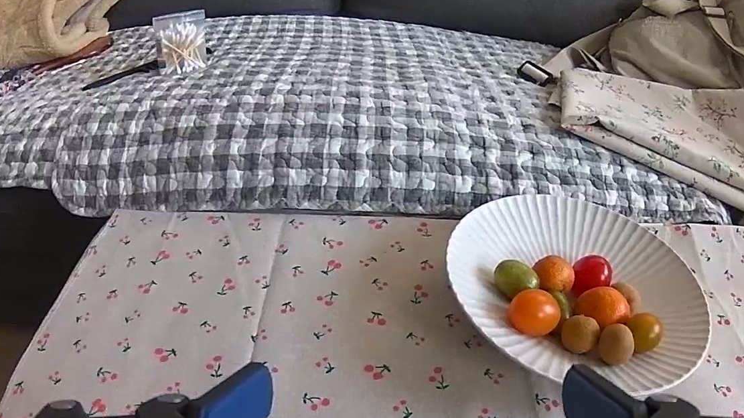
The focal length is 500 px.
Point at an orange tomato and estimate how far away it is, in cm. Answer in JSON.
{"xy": [533, 311], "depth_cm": 33.0}
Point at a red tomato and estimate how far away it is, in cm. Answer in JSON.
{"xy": [592, 271], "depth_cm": 37.7}
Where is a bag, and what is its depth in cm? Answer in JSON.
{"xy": [716, 39], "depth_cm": 66.0}
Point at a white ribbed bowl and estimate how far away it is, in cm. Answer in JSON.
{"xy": [522, 226], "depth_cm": 42.4}
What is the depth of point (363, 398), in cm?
31.6
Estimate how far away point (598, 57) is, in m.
0.80
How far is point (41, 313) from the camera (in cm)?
56.3
